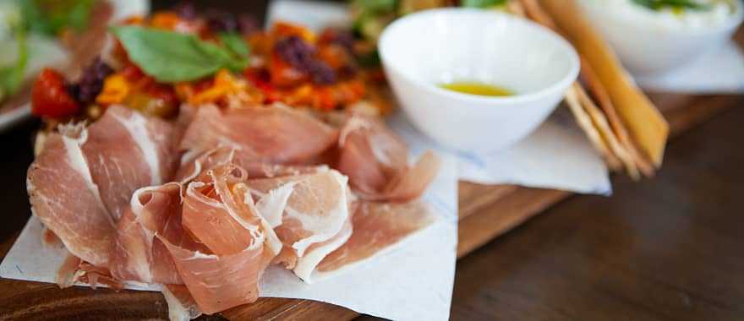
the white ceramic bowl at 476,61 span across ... 9 centimetres
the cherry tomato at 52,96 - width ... 2 centimetres
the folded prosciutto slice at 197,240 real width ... 6 centimetres
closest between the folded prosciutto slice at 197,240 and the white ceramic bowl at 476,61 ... the folded prosciutto slice
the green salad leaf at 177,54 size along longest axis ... 6 centimetres
